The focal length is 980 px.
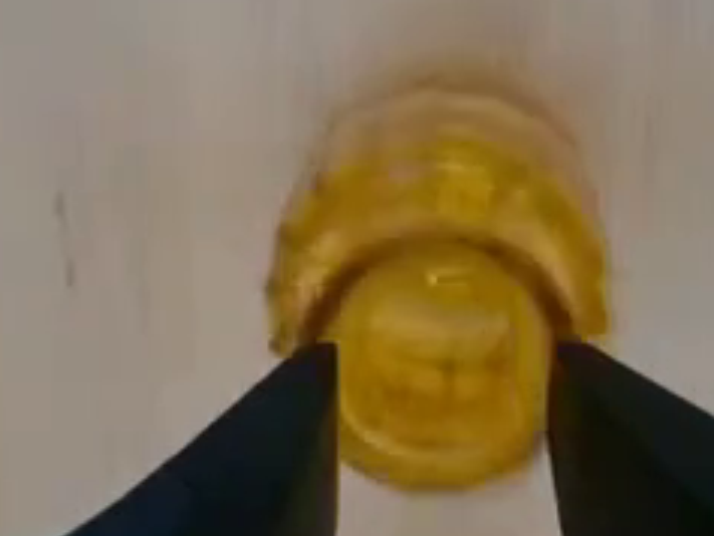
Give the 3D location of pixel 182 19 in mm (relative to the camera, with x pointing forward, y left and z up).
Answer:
(225, 41, 58)

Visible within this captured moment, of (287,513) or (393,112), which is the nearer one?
(287,513)

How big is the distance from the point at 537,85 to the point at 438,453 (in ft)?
0.397

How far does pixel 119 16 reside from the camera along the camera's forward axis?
22.7 cm

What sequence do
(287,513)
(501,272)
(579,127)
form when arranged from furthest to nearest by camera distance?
(579,127), (501,272), (287,513)

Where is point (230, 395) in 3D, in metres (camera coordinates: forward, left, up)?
(0.250, 0.032, -0.032)

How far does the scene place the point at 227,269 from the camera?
241 millimetres

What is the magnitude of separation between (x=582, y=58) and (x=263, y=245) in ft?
0.286

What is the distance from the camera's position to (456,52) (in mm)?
221

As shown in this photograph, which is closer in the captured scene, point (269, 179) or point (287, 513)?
point (287, 513)

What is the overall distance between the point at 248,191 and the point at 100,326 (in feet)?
0.174

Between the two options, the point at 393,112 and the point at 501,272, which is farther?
the point at 393,112

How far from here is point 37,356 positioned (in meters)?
0.253

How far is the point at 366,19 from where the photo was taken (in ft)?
0.726

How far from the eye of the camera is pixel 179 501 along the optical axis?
0.225ft

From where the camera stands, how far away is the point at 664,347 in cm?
23.6

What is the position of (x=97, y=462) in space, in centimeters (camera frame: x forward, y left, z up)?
(25.9, 6.8, -5.1)

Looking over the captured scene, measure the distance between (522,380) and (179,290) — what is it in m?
0.138

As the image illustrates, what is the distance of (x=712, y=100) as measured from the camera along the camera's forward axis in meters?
0.219

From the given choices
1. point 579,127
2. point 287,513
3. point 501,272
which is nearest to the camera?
point 287,513

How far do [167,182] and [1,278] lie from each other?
0.051 m

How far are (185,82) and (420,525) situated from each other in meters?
0.127

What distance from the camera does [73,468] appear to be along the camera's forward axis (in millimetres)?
260
